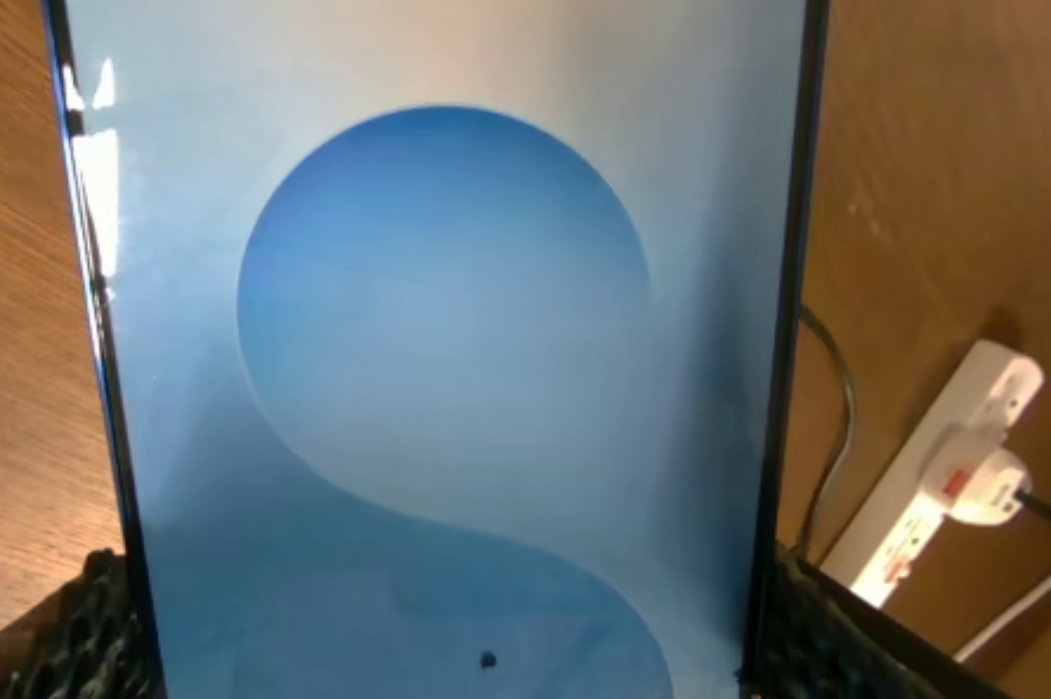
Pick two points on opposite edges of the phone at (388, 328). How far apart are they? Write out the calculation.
Physical size ≈ 7.5 cm
Edges: (93, 328), (792, 328)
Size in the image = 792 − 93 = 699 px
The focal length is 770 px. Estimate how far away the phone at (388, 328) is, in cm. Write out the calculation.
Distance from the camera = focal length × physical size / size in the image = 770 × 7.5 / 699 = 8.3 cm
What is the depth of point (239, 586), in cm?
8.9
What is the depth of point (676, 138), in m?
0.08
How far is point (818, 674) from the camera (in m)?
0.08
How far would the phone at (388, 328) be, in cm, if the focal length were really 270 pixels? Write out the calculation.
Distance from the camera = focal length × physical size / size in the image = 270 × 7.5 / 699 = 2.9 cm
